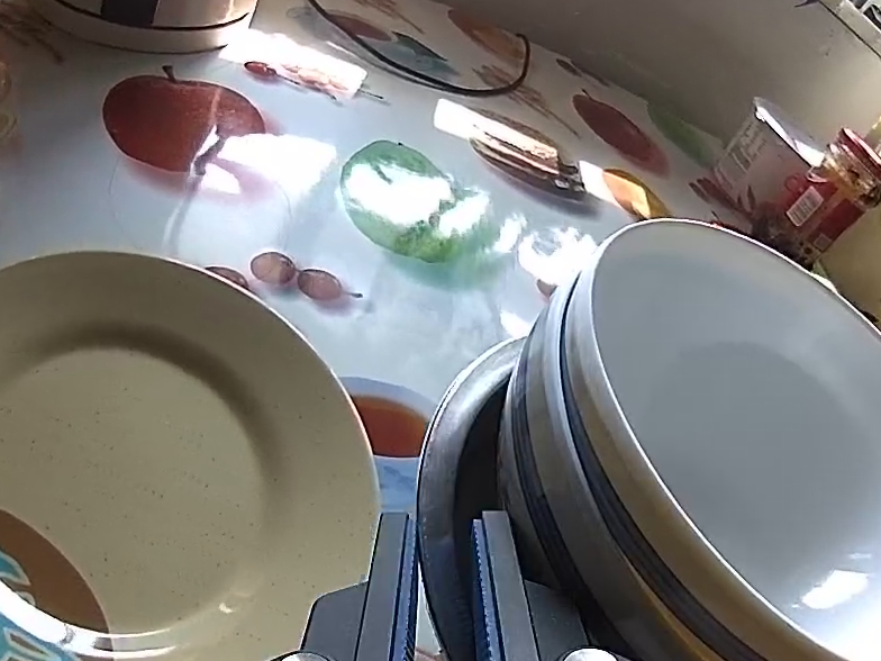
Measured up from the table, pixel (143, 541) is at 2.1 centimetres.
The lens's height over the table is 19.7 centimetres.
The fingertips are 8.7 centimetres off the table.
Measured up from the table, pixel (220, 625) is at 2.5 centimetres.
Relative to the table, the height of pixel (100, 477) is 2.0 centimetres.
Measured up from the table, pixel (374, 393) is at 0.0 centimetres.
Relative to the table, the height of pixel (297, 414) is 2.9 centimetres.
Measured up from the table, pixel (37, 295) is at 2.9 centimetres.
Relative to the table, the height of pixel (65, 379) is 2.1 centimetres.
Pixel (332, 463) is 3.0 centimetres above the table.
